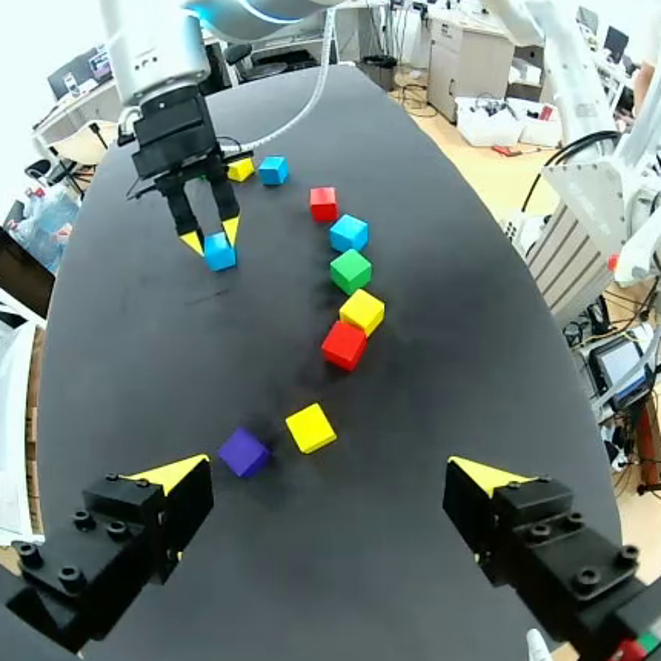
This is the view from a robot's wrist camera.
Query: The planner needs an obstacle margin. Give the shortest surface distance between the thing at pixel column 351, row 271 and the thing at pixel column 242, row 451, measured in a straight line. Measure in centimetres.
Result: 16 cm
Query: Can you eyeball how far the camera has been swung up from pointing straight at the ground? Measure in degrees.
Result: 26 degrees
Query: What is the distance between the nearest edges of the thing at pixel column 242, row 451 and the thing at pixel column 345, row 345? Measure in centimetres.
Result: 9 cm
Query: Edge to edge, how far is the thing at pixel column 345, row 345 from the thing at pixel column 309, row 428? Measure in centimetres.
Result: 4 cm
